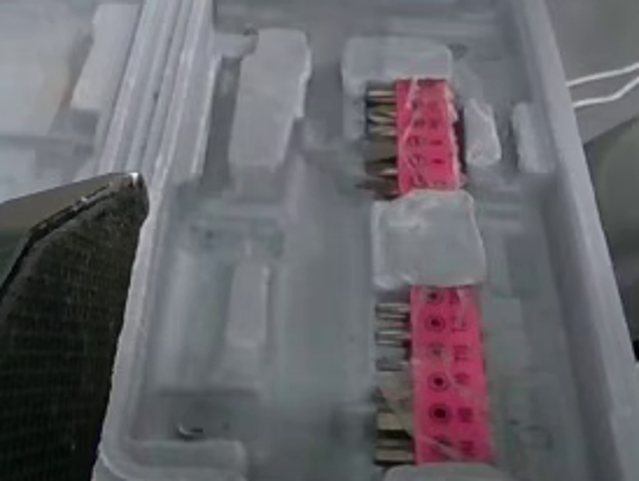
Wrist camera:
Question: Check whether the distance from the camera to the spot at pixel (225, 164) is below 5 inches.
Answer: no

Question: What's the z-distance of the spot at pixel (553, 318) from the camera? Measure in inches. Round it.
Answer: 9 inches

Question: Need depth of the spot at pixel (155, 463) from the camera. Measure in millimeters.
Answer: 195 millimeters

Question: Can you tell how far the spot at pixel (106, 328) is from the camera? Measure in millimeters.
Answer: 92 millimeters

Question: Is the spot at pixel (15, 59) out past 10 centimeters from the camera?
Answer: yes

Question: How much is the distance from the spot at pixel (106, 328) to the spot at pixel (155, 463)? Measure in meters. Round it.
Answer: 0.11 meters

